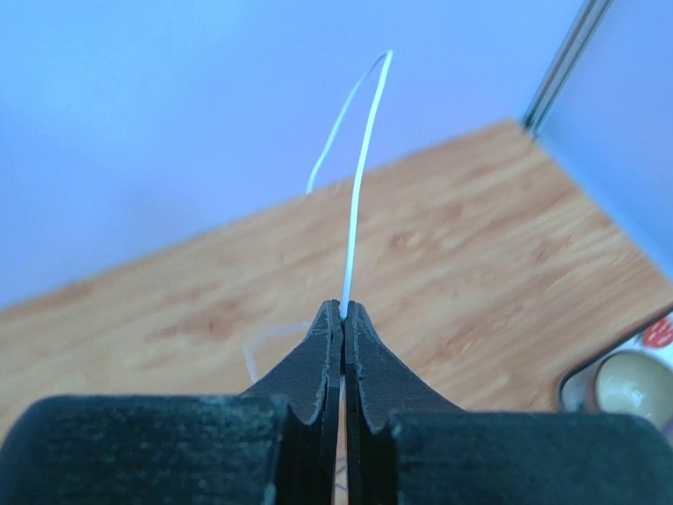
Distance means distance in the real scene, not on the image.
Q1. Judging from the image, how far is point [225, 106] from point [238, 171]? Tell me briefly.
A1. About 11.5 centimetres.

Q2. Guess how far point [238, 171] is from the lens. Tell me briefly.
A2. About 64.6 centimetres from the camera.

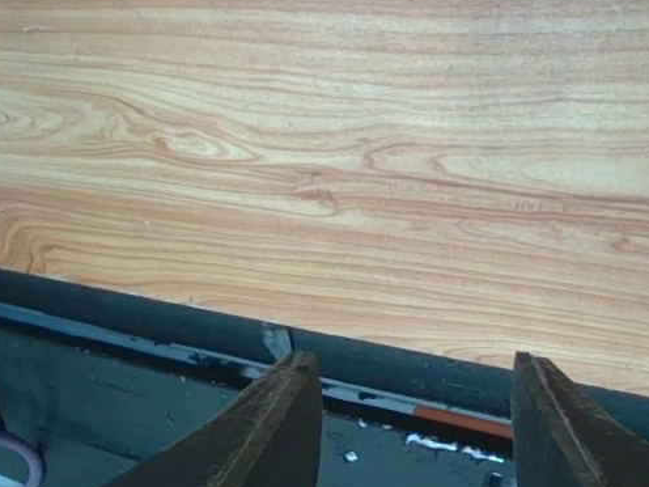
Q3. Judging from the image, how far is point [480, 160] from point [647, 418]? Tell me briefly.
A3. About 10.4 centimetres.

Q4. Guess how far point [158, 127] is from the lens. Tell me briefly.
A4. About 32.6 centimetres from the camera.

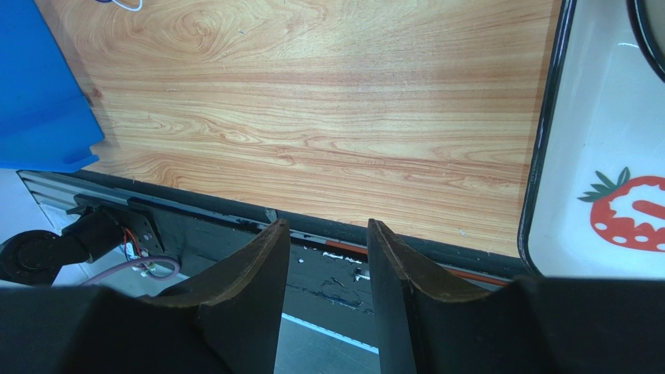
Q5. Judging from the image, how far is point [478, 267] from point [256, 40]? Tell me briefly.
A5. About 24.4 centimetres.

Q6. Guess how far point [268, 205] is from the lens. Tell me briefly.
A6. About 33.2 centimetres from the camera.

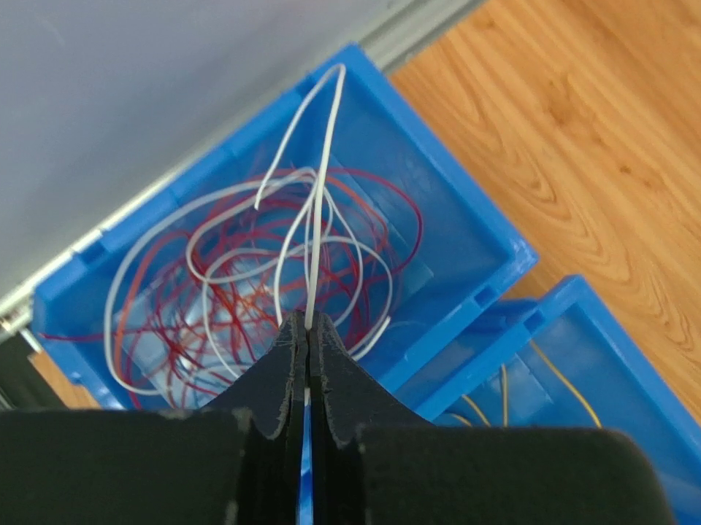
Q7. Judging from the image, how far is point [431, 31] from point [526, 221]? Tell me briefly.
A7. About 17.7 centimetres.

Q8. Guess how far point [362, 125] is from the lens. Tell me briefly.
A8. About 27.9 centimetres from the camera.

